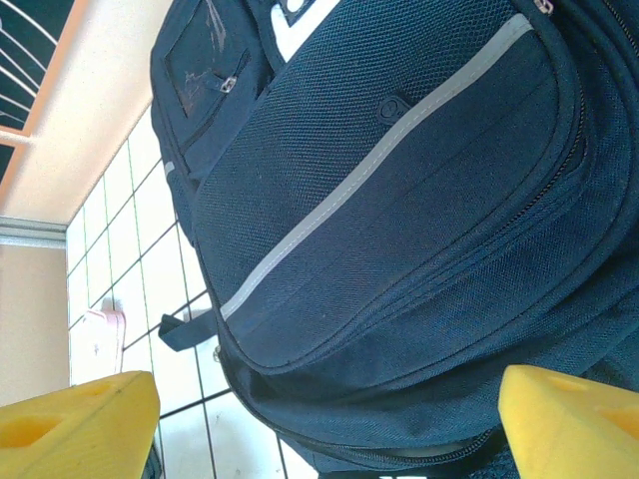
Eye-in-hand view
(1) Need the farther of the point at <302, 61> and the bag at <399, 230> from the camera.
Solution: the point at <302, 61>
